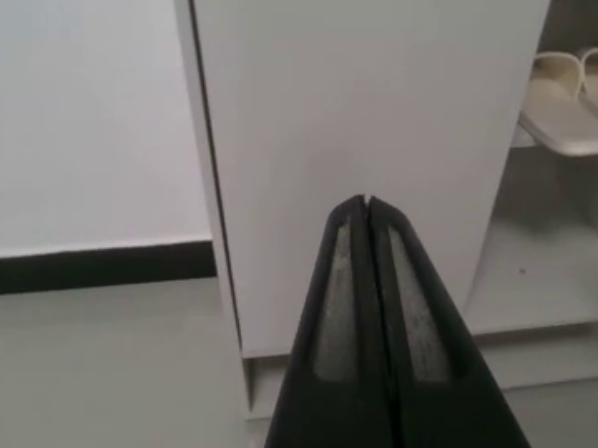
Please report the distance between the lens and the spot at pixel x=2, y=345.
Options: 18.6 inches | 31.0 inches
31.0 inches
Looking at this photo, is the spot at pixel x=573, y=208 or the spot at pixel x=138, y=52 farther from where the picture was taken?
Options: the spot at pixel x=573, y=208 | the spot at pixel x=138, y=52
the spot at pixel x=573, y=208
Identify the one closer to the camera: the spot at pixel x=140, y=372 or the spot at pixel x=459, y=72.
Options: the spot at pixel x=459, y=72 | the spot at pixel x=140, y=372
the spot at pixel x=459, y=72
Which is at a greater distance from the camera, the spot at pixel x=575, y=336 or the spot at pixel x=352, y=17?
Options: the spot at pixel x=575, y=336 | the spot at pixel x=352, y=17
the spot at pixel x=575, y=336
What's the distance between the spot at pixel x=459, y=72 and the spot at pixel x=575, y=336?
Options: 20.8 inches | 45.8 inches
20.8 inches
